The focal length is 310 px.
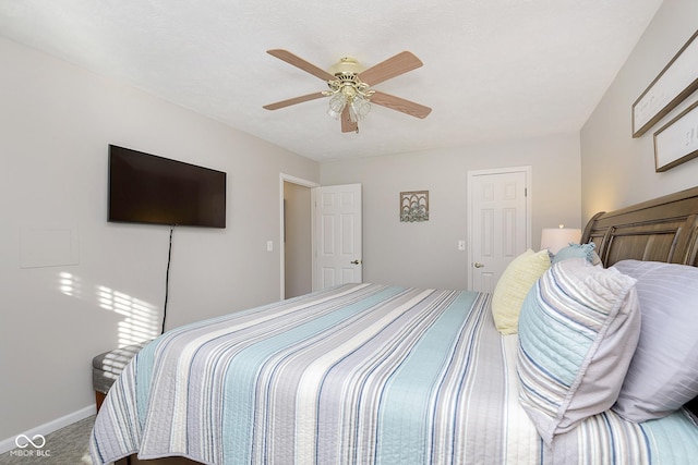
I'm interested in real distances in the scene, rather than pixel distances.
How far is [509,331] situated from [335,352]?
83 cm

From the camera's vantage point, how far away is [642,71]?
1.83 m

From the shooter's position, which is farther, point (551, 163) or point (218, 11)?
point (551, 163)

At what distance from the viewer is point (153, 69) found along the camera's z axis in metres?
2.19

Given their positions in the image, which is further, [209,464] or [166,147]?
[166,147]

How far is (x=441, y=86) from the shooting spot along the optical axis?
7.94ft

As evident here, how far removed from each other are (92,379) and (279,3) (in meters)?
2.67

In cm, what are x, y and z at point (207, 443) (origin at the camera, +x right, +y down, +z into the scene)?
(-52, 78, 116)

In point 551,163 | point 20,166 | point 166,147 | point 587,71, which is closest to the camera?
point 20,166

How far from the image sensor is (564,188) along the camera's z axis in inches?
138

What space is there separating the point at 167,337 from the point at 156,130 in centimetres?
197

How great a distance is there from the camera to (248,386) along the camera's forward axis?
1088 mm

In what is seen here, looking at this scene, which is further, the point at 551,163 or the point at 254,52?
the point at 551,163

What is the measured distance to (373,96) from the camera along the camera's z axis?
2131mm

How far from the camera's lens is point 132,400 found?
132 cm

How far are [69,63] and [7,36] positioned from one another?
0.30 metres

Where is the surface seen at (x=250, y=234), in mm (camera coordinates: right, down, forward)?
(-1124, 25, 3562)

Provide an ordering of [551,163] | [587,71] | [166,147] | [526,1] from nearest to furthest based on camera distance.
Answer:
1. [526,1]
2. [587,71]
3. [166,147]
4. [551,163]

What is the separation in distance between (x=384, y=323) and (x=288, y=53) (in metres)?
1.49

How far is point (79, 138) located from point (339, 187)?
9.60 feet

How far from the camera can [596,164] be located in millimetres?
2824

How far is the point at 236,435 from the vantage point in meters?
1.10

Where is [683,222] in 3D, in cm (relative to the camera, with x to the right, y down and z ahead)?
(131, -4, 122)
